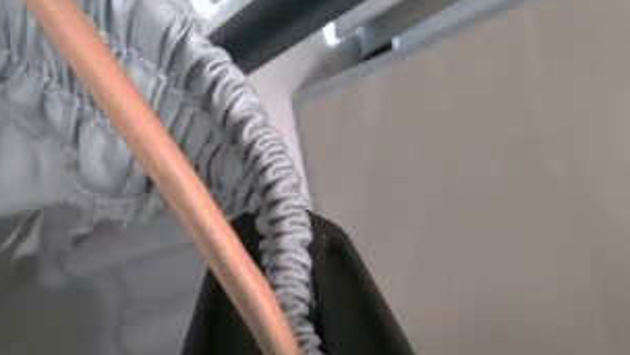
Check which of the spot at (x=297, y=77) and the spot at (x=471, y=248) is farther from the camera.
A. the spot at (x=471, y=248) B. the spot at (x=297, y=77)
B.
Distance of the spot at (x=442, y=335) from camera < 10 ft?
A. No B. Yes
B.
Work out how far the spot at (x=595, y=121) is from the camera's viewpoint.
A. 3.9 ft B. 1.9 ft C. 8.0 ft D. 16.1 ft
A.
